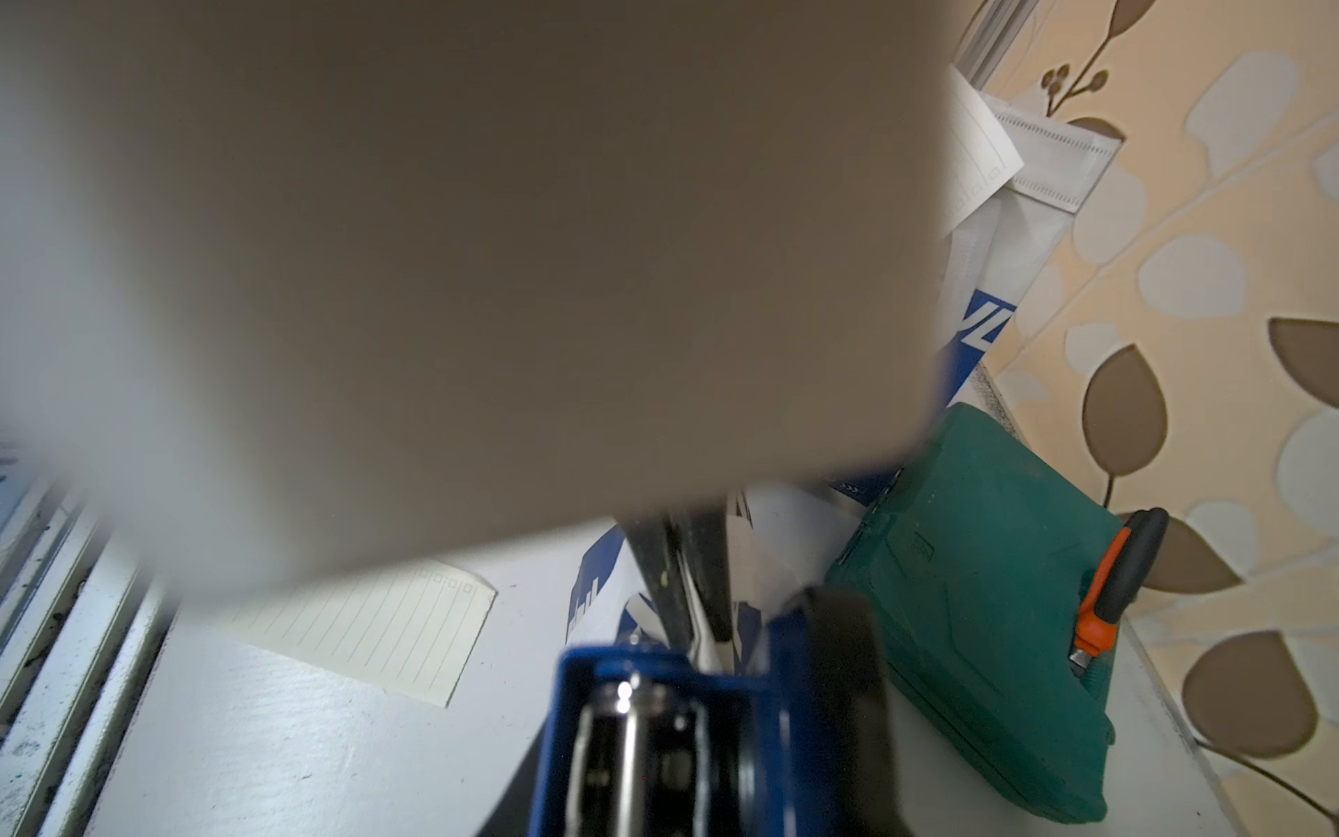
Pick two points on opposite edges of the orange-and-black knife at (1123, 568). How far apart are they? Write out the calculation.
Real span ≈ 12.2 cm
Edges: (1074, 673), (1152, 509)
Apparent span = √((1152 − 1074)² + (673 − 509)²) = 182 px
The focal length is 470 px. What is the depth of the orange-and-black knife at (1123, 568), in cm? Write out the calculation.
Depth = focal length × real span / apparent span = 470 × 12.2 / 182 = 31.5 cm
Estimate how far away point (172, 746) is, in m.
0.243
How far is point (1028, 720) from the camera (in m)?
0.295
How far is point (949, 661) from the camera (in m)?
0.308
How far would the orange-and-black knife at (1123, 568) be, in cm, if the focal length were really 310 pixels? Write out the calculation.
Depth = focal length × real span / apparent span = 310 × 12.2 / 182 = 20.8 cm
